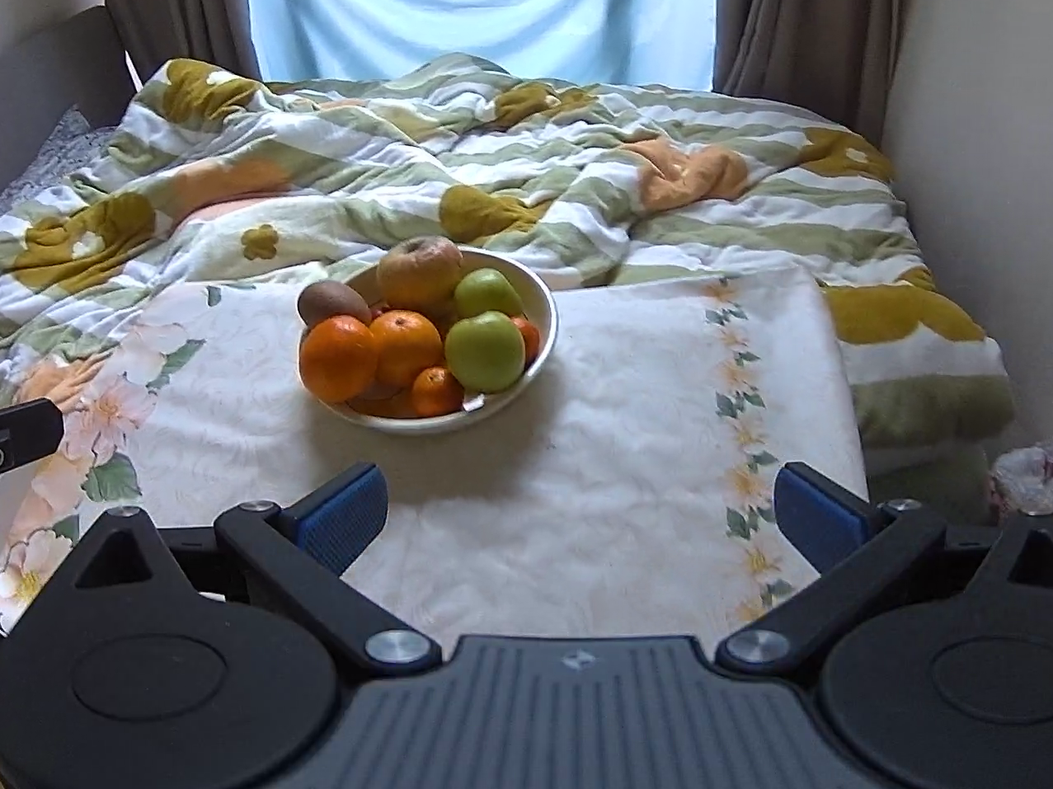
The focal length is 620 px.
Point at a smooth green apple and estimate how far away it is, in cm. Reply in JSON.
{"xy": [482, 349], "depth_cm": 39.2}
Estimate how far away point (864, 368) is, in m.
0.599
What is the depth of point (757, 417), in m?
0.418
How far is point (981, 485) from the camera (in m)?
0.629
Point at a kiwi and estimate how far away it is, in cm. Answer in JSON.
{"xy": [322, 302], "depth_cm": 41.5}
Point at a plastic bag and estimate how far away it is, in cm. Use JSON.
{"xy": [1036, 480], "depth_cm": 62.9}
